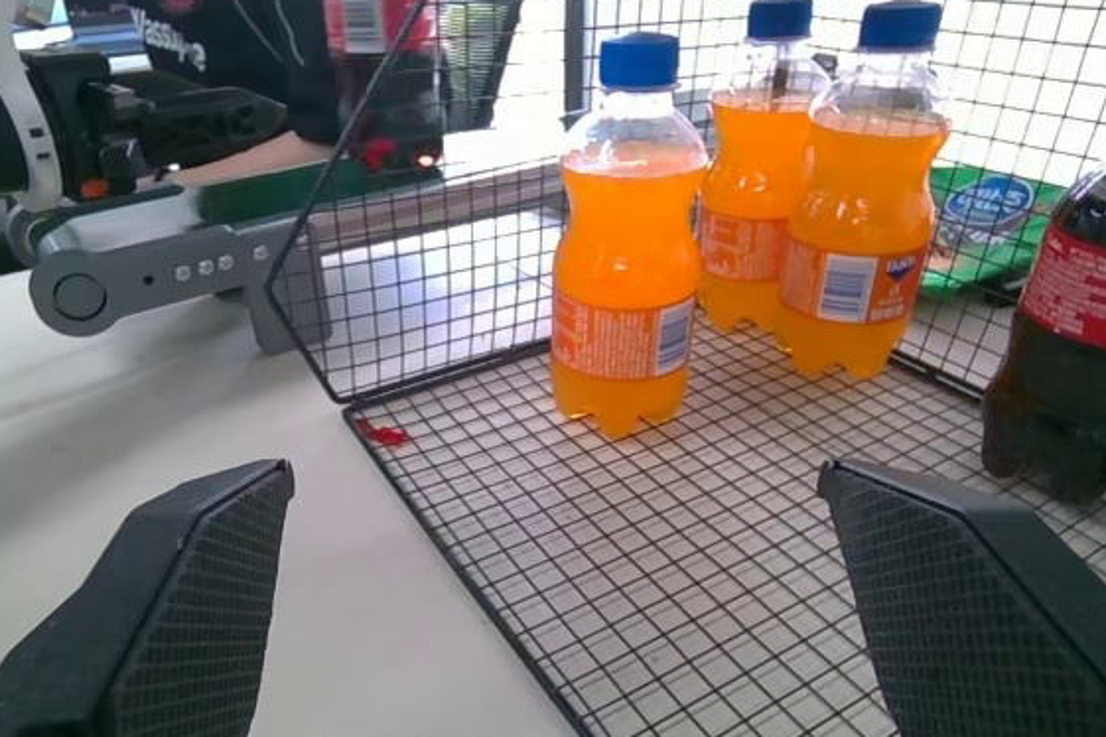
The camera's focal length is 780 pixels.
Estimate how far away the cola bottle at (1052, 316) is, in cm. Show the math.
True span ≈ 10.8 cm
Endpoints: (1052, 211), (1052, 493)
Span in pixels = 493 − 211 = 282 px
Distance = focal length × true span ÷ span in pixels = 780 × 10.8 ÷ 282 = 29.9 cm
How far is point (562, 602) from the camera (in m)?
0.27
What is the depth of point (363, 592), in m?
0.28
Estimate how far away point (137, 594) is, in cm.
6.5
